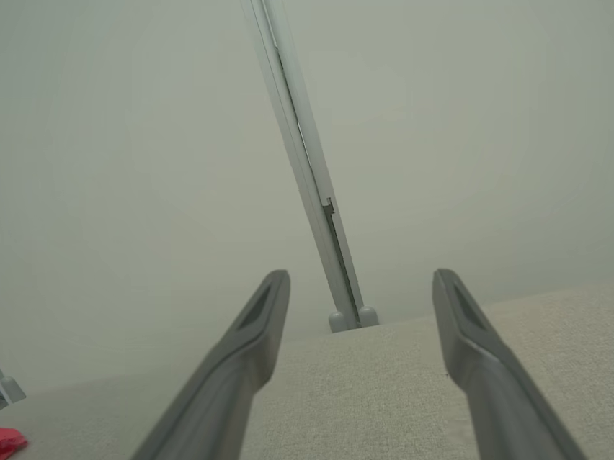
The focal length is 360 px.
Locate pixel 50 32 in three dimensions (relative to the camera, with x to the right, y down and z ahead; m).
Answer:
(-0.501, -0.387, 0.762)

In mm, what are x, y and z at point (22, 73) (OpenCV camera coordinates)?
(-578, -320, 797)

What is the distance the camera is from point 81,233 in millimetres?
875

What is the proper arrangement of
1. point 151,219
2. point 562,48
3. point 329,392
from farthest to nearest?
point 151,219, point 562,48, point 329,392

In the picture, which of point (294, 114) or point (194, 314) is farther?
point (194, 314)

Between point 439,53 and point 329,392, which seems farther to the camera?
point 439,53

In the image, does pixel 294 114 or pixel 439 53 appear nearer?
pixel 439 53

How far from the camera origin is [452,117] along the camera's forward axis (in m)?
0.65

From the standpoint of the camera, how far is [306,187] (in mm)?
748

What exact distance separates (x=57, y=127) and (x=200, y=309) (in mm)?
490

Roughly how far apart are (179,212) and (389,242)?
46.1 centimetres

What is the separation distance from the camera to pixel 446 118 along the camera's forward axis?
647 mm

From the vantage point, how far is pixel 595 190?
61.4cm

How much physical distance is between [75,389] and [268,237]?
41.7 cm

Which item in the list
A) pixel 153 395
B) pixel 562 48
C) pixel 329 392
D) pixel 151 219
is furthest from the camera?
pixel 151 219

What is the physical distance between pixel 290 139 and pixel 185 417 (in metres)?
0.70

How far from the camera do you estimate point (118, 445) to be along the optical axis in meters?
0.38

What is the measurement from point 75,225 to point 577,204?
1079 mm

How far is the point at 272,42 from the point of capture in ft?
2.26

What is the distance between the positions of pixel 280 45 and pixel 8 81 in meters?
0.58

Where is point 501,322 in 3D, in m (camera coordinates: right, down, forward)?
(0.230, 0.109, 0.389)

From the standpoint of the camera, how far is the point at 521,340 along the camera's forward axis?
0.34 meters

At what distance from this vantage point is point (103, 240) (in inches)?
34.26
